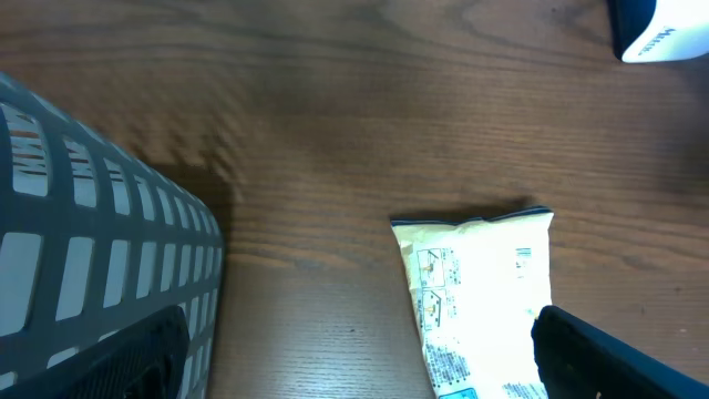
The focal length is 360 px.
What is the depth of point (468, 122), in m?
0.35
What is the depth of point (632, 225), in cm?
33.2
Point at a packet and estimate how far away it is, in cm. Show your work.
Pixel: (476, 261)
Edge pixels: (414, 314), (551, 301)
Size in the image = √((551 - 414)² + (314 - 301)²) = 138 px
True size ≈ 11.4 cm
Distance from the camera = focal length · true size / size in the image = 360 · 11.4 / 138 = 29.7 cm
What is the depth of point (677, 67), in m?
0.35
